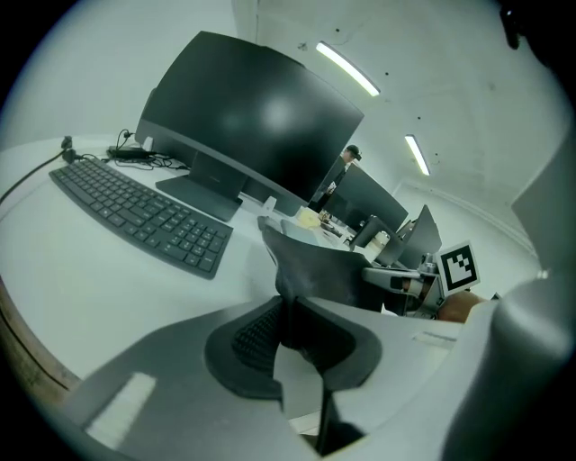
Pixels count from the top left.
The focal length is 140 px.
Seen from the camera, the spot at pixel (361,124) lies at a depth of 265.5 centimetres.
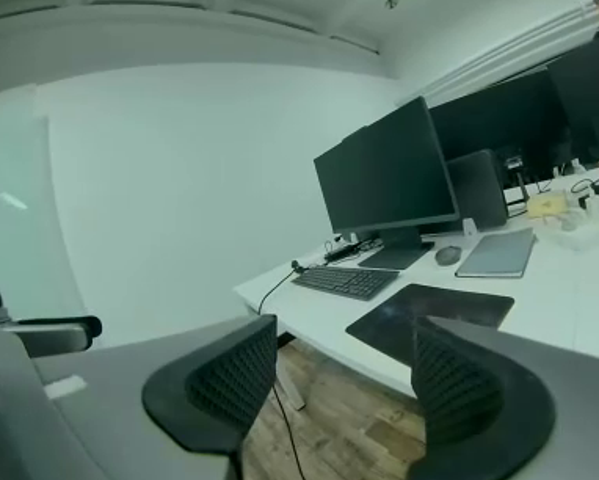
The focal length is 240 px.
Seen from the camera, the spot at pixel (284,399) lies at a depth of 132.0 centimetres.
